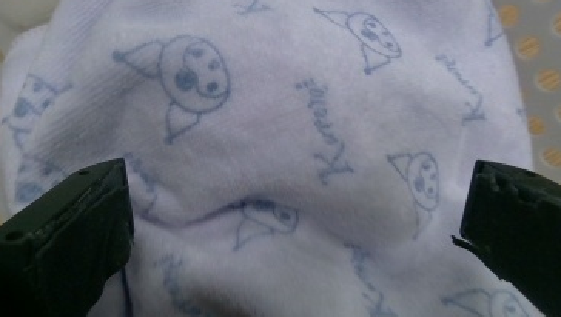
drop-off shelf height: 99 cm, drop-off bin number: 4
Along the viewing direction, how far away is pixel (396,110)? Tell me briefly.
Answer: About 10.2 centimeters from the camera.
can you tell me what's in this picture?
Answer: a white cloth printed with blue cartoon animal faces and writing lies between two black gripper fingers, with a pale surface with tan dots at the upper right.
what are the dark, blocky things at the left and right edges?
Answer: the gripper's fingers
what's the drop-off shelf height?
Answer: 99 cm
